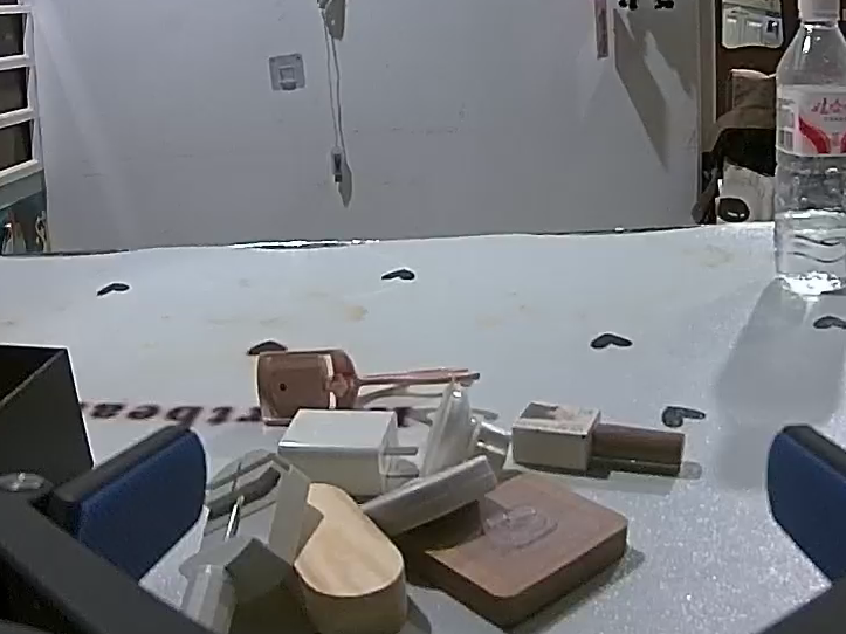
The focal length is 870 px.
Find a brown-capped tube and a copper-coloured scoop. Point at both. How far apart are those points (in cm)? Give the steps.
Brown-capped tube: at (598, 441), depth ≈ 41.1 cm
Copper-coloured scoop: at (303, 377), depth ≈ 47.4 cm
Difference in the image plane ≈ 15.8 cm
Depth difference = 47.4 - 41.1 = 6.3 cm
Distance = sqrt(difference in the image plane^2 + depth difference^2) = sqrt(15.8^2 + 6.3^2) = 17.0 cm
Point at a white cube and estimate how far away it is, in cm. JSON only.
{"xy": [335, 447], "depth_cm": 39.0}
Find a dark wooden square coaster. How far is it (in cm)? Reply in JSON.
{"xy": [523, 532], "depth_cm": 33.6}
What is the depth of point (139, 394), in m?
0.508
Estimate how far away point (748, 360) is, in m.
0.521
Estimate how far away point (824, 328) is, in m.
0.562
